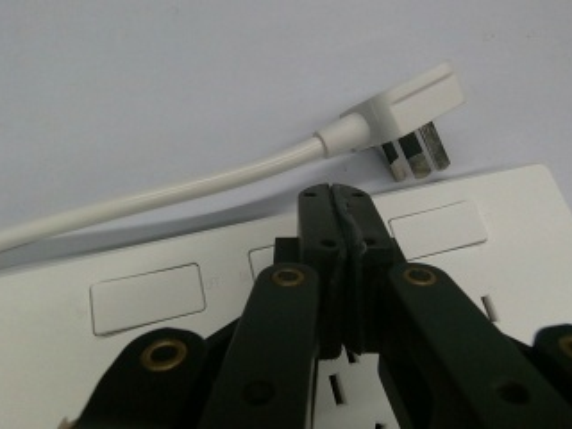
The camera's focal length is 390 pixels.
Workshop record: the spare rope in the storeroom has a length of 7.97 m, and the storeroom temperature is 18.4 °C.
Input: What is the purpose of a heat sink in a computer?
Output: A heat sink draws heat away from components such as the processor and releases it into the surrounding air.
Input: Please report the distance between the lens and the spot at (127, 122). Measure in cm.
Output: Estimated at 16 cm.
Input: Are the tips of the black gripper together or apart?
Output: Together.
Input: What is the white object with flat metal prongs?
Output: An electrical plug.
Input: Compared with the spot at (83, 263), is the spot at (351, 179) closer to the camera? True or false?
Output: False.
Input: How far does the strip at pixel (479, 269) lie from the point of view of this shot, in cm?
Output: Estimated at 12 cm.
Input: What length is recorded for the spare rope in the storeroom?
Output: The recorded length of the spare rope is 7.97 m.
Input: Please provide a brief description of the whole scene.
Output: A white power strip lies on a pale surface, with a white plug and its cord resting just beyond it. A black gripper with brass-coloured fittings extends over the strip from the bottom of the view.
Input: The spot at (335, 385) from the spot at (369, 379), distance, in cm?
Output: About 1 cm.
